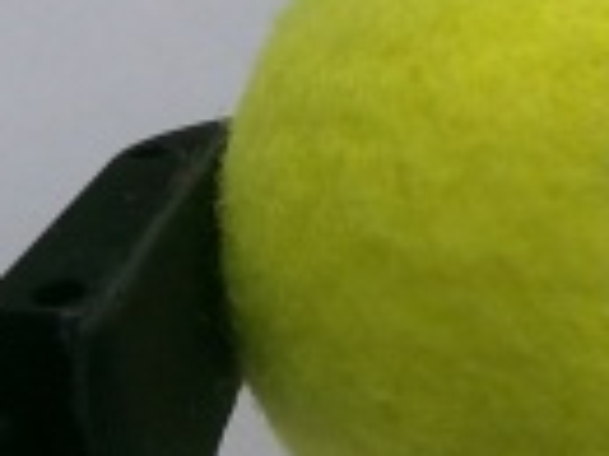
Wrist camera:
Along the camera's viewing axis, the surface at (x=174, y=425) is 0.091 meters out.
From the lens, the surface at (x=197, y=416) is about 0.096 meters away.
The estimated distance from the surface at (x=216, y=151) to the surface at (x=546, y=76) is 0.041 meters.
Checking the surface at (x=216, y=151) against the surface at (x=467, y=225), the one with less depth is the surface at (x=467, y=225).
The real-world distance between the surface at (x=467, y=225) and the surface at (x=197, y=416) is approximately 0.035 meters.
The camera sees the surface at (x=406, y=318) at a depth of 0.080 meters.
Taking depth into account, the surface at (x=174, y=425) and the surface at (x=406, y=318) are 0.024 meters apart.
The camera sees the surface at (x=546, y=76) at a depth of 0.073 meters.
